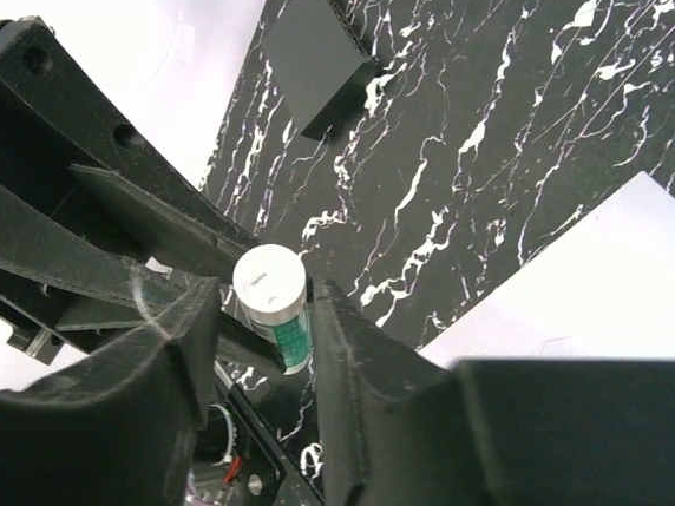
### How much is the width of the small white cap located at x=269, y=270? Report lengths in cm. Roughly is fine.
Something like 2 cm.

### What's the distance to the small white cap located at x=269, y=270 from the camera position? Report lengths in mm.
Approximately 141 mm.

